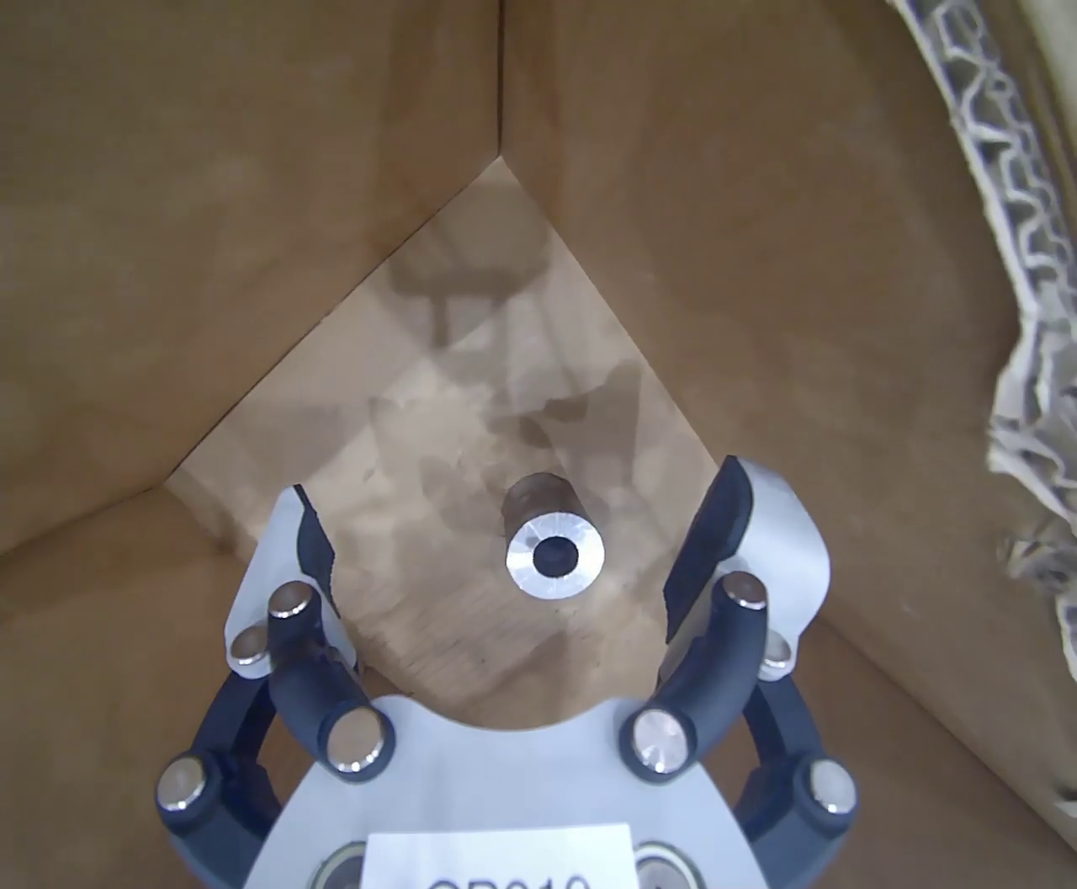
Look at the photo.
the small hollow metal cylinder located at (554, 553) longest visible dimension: 2 inches.
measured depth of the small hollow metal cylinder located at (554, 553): 7 inches.
